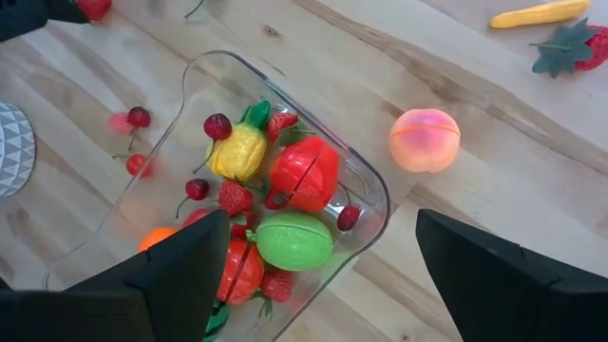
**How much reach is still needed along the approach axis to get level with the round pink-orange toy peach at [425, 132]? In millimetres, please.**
About 133 millimetres.

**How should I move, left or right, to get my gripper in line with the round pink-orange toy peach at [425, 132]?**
Right.

